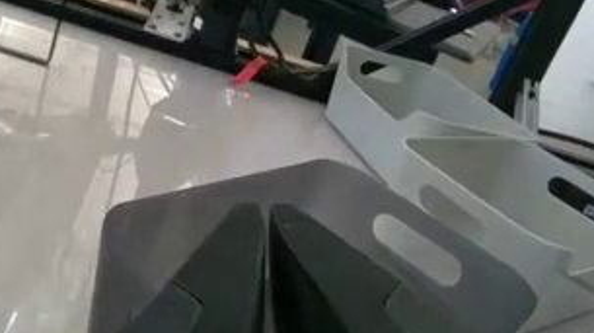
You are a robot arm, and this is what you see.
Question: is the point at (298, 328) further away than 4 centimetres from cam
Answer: yes

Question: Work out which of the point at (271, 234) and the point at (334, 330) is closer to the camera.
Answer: the point at (334, 330)

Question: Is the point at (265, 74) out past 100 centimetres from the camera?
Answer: no

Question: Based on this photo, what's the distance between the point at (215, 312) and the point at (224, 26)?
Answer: 64.7 centimetres

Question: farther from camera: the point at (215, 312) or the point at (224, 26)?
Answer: the point at (224, 26)

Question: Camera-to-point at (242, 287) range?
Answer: 7.3 centimetres

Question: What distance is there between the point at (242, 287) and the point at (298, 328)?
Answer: 1.6 centimetres

